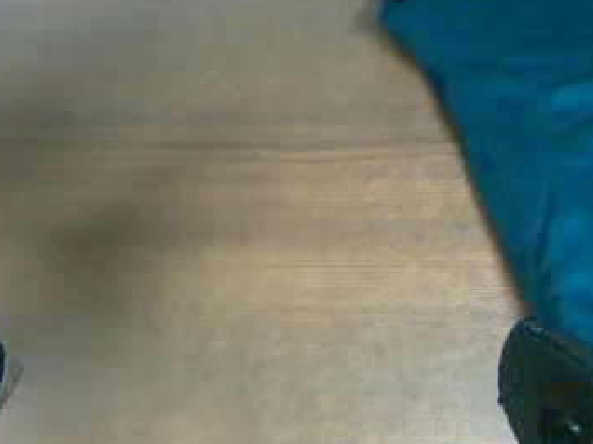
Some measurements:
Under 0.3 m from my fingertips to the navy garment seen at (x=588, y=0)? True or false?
False

